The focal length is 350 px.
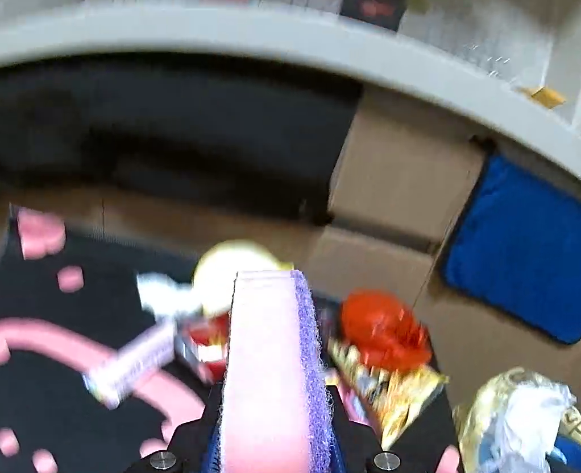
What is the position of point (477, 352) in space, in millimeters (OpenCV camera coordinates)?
(298, 168, 472)

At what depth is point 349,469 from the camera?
2.86 inches

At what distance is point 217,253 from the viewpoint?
0.41 meters

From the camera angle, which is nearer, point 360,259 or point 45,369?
point 45,369

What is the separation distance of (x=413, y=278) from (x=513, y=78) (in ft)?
2.65

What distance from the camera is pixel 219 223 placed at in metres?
0.43

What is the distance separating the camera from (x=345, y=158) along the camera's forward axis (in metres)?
0.39

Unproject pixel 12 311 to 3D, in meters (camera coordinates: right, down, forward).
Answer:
(-0.326, 0.071, 0.309)

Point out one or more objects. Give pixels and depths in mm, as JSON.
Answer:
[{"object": "sponge", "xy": [272, 399], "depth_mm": 88}]

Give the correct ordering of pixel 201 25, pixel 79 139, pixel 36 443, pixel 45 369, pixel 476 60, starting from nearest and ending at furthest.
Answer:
pixel 36 443
pixel 45 369
pixel 201 25
pixel 79 139
pixel 476 60

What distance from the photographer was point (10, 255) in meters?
0.40

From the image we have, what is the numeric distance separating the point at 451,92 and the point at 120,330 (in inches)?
16.98

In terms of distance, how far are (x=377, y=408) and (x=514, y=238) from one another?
0.30 metres

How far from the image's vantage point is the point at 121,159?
364 millimetres

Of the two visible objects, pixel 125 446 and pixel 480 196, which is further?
pixel 480 196

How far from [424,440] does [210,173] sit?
351 mm

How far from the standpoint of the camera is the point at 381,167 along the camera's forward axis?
38.7 centimetres

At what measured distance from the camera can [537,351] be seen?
465 millimetres
